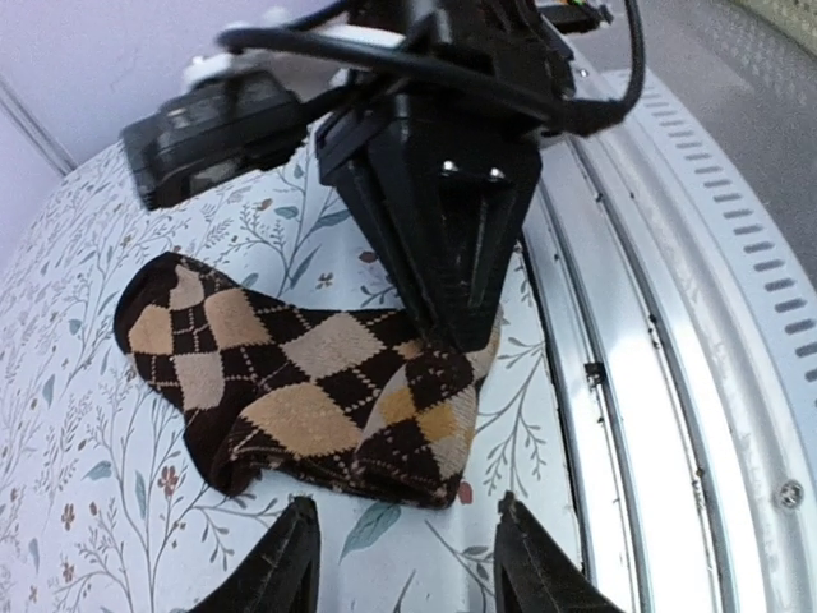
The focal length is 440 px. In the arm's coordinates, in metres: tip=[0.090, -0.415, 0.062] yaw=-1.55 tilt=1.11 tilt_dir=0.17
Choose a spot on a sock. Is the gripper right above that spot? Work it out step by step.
Sock: pixel (336, 399)
Going straight down, the gripper lands at: (452, 539)
Offset right in the image ≈ -0.043 m
Offset up in the image ≈ 0.055 m
Image right, in the arm's axes = (cos(yaw), sin(yaw)) = (cos(-1.55), sin(-1.55)) = (0.021, -1.000)
Image up, in the arm's axes = (-sin(yaw), cos(yaw)) = (1.000, 0.021)
Move = offset right × image right + offset up × image up = -0.043 × (0.021, -1.000) + 0.055 × (1.000, 0.021) = (0.054, 0.044) m
Target = tip + move = (0.090, -0.415) + (0.054, 0.044) = (0.144, -0.371) m
Length of the move = √(0.054² + 0.044²) = 0.070 m
Lined up (within 0.02 m)? 0.070 ≥ 0.02, so no
